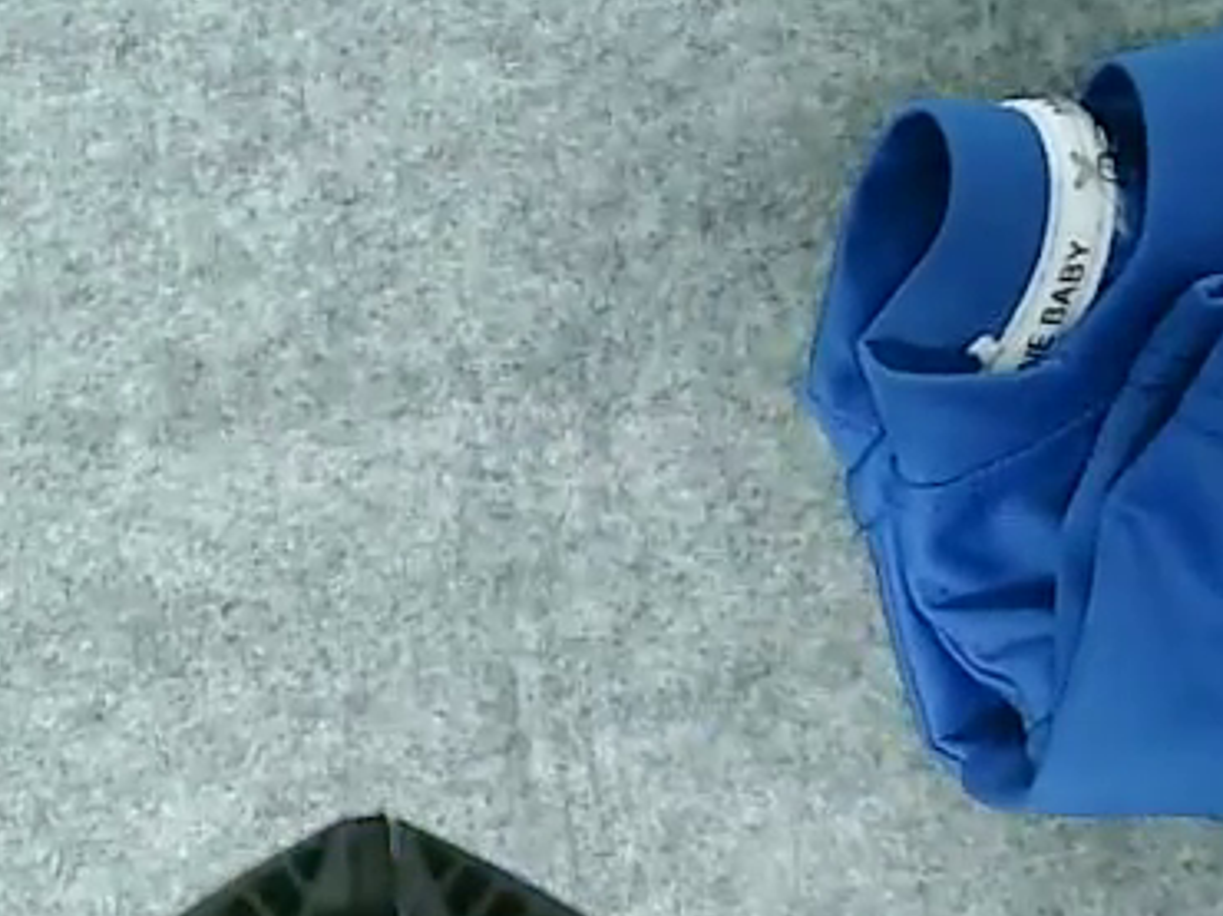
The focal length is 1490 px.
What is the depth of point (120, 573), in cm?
27.3
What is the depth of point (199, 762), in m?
0.274
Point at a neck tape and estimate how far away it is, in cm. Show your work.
Location: (1062, 223)
Endpoints: (1036, 358), (1071, 103)
Apparent span = √((1071 - 1036)² + (358 - 103)²) = 257 px
Real span ≈ 3.9 cm
Depth = focal length × real span / apparent span = 1490 × 3.9 / 257 = 22.6 cm
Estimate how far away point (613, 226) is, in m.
0.255
